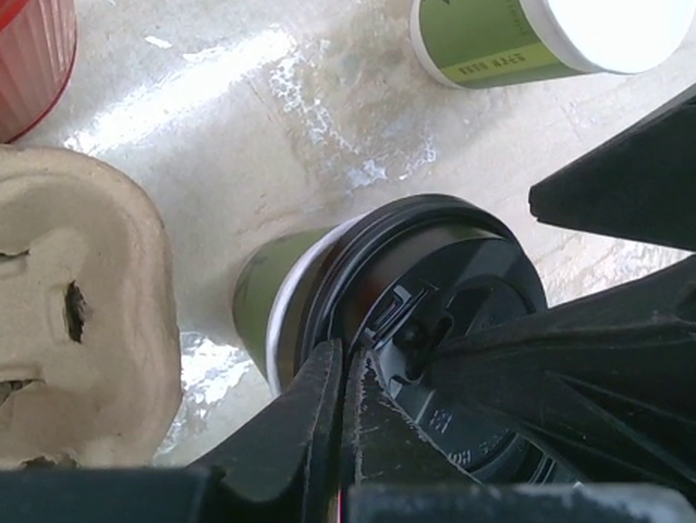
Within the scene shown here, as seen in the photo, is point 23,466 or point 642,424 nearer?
point 642,424

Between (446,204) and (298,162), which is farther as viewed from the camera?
(298,162)

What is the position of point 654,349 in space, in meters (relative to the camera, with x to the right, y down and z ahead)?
(0.056, 0.016, 0.102)

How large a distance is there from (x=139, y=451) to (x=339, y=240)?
0.09m

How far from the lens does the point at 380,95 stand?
297 mm

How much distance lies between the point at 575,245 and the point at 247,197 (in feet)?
0.69

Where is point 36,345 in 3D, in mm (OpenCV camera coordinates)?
(-107, 29, 205)

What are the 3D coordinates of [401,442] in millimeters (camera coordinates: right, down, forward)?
(8, 26, 84)

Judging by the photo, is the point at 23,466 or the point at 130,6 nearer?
the point at 23,466

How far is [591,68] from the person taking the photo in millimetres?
216

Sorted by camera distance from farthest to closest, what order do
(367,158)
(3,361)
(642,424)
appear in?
(367,158), (3,361), (642,424)

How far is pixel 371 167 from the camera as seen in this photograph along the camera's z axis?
0.978ft

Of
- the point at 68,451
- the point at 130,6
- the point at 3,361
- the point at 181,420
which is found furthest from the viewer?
the point at 181,420

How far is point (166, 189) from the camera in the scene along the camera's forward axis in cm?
25.9

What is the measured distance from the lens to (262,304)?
0.21m

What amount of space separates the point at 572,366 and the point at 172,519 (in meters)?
0.10

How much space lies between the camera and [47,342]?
0.21m

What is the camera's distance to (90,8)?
242mm

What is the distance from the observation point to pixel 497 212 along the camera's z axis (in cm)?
33.3

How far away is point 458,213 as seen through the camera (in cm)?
16.6

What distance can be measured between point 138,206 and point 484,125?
0.692 ft

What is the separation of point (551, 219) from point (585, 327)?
0.330ft

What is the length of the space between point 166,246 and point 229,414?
0.12 m
